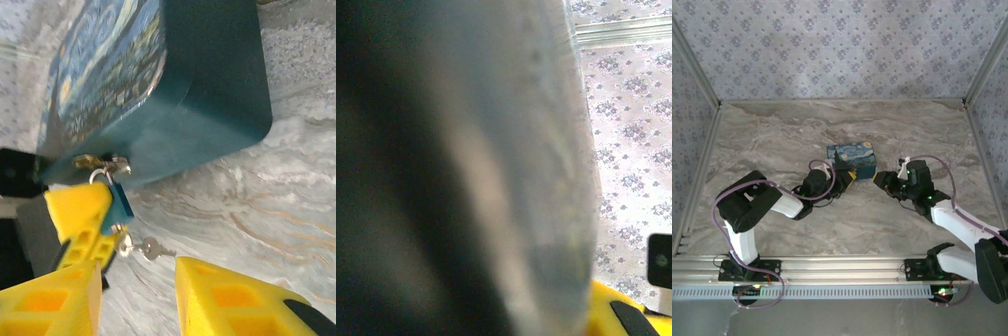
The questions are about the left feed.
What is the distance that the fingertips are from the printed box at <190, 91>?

approximately 0.070 m

